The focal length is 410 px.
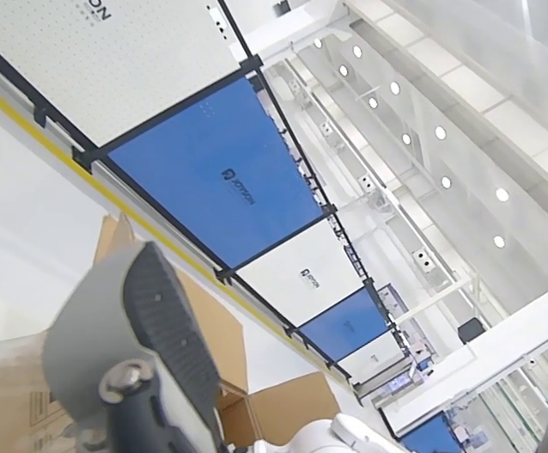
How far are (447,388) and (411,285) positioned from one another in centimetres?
203.7

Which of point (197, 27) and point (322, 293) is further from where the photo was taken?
point (322, 293)

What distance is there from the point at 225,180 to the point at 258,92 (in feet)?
2.173

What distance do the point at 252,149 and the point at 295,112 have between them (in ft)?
19.063

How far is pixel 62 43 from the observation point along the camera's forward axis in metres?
2.241

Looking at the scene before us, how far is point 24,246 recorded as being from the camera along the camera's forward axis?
178.7 cm

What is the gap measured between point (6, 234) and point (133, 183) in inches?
43.99

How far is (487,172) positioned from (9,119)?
626.7 centimetres

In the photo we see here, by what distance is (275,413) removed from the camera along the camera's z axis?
1.945ft

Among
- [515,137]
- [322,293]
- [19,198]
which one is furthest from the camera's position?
[515,137]

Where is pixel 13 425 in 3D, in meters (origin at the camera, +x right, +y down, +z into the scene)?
(-0.210, 0.161, 0.363)

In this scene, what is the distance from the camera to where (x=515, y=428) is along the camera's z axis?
6198mm

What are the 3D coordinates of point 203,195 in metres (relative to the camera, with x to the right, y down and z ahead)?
(-0.474, -0.211, 3.050)

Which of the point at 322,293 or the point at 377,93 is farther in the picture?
the point at 377,93

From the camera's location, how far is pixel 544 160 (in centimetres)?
509.1

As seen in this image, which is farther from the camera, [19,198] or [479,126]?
[479,126]

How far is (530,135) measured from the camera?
17.519 ft

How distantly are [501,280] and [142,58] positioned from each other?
21.556 ft

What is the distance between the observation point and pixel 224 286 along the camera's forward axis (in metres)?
3.598

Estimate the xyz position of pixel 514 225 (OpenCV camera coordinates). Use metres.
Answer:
(3.869, -0.038, 6.076)

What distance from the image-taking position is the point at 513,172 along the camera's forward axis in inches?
227.79

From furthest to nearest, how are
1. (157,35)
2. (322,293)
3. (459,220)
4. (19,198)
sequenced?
(459,220), (322,293), (157,35), (19,198)

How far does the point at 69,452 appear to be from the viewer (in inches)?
12.69
